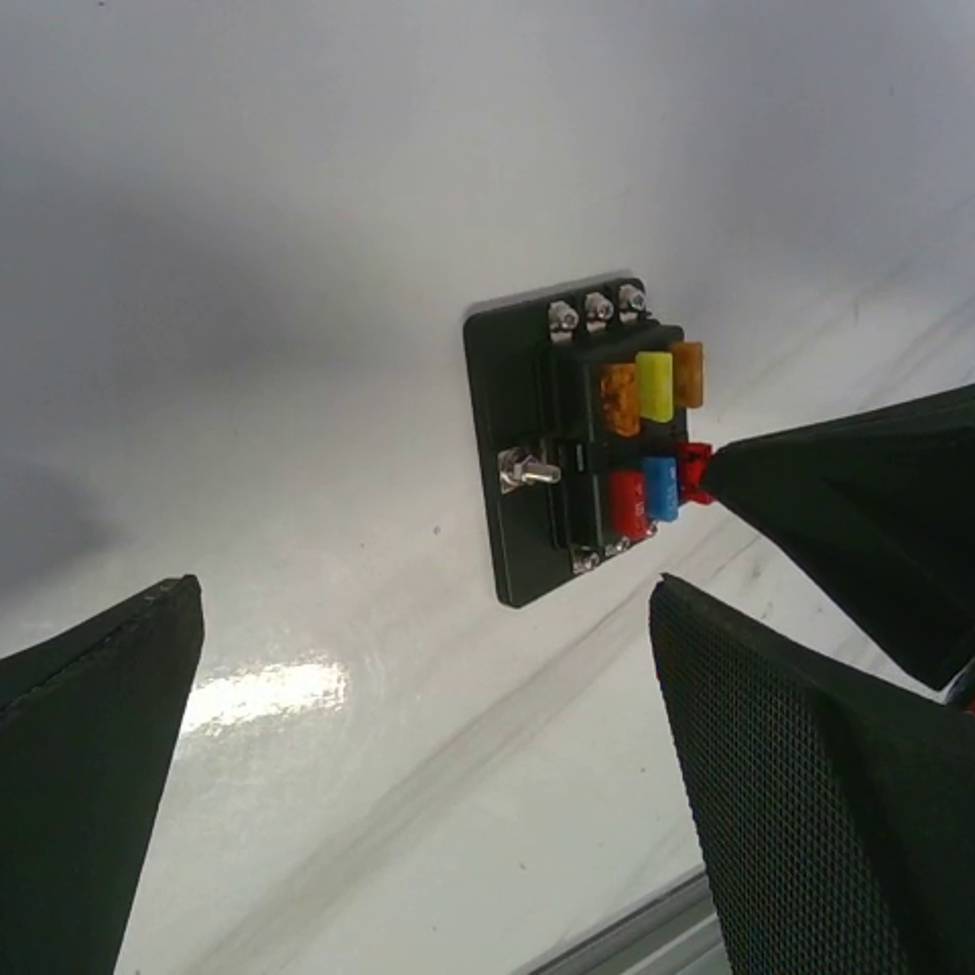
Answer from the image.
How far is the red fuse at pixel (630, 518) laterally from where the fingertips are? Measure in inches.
2.4 inches right or so.
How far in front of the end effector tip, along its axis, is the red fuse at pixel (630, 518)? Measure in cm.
About 4.7 centimetres.
